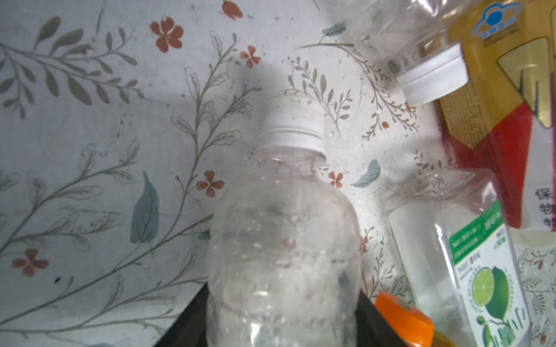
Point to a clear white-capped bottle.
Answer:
(282, 240)

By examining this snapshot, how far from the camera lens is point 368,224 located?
5.77 inches

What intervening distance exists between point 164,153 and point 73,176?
0.04 meters

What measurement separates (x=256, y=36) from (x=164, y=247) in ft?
0.42

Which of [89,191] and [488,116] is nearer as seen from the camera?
[89,191]

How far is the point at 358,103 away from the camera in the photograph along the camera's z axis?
0.14 metres

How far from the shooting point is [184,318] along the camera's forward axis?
0.220ft

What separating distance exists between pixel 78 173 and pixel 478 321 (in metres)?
0.24

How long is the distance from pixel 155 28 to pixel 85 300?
137mm

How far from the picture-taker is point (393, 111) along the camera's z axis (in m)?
0.15

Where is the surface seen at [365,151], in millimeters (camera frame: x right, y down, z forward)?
(65, -15, 144)

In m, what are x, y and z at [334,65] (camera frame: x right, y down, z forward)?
(0.039, -0.070, 0.135)

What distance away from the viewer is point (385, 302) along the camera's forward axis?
11.7 cm

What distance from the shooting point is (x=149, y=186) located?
0.10 metres

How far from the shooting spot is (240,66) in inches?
4.62

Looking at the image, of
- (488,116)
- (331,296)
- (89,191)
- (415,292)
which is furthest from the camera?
(415,292)

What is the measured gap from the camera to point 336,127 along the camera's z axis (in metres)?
0.14

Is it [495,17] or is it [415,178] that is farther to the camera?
[415,178]
